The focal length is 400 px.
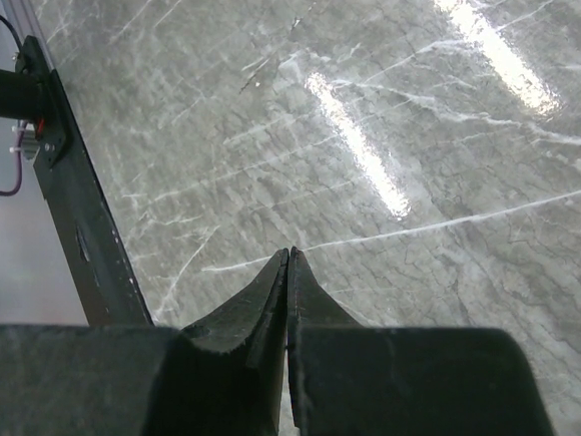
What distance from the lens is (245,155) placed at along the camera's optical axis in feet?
1.08

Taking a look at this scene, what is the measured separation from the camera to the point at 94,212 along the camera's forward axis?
0.49 m

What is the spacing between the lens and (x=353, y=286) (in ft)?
0.90

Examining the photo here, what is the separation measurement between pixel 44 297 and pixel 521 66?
643 millimetres

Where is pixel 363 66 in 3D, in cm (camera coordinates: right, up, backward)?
(4.9, 10.2, -26.1)

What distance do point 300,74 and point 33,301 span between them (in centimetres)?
55.6

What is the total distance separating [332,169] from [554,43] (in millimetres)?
147

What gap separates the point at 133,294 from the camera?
44.2 cm

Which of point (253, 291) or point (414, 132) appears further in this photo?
point (414, 132)

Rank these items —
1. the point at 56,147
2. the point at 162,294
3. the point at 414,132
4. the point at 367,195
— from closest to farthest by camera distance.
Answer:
1. the point at 414,132
2. the point at 367,195
3. the point at 162,294
4. the point at 56,147

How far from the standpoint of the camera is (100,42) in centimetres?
46.9

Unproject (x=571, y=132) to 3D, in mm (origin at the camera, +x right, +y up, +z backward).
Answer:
(142, 43, -192)

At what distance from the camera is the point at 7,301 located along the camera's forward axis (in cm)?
67.1

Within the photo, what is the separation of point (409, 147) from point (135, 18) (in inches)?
13.57

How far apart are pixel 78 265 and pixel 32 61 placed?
1.010 ft

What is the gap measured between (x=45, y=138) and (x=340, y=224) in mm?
477

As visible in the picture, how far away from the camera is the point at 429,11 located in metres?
0.23

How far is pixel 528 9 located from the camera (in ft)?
0.66

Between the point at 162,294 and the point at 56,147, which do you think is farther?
the point at 56,147

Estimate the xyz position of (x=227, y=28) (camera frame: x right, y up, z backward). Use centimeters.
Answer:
(-5.4, 16.3, -33.7)

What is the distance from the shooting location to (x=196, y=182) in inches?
14.59

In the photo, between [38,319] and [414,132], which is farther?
[38,319]

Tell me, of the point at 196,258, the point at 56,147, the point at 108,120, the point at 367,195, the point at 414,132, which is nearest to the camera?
the point at 414,132
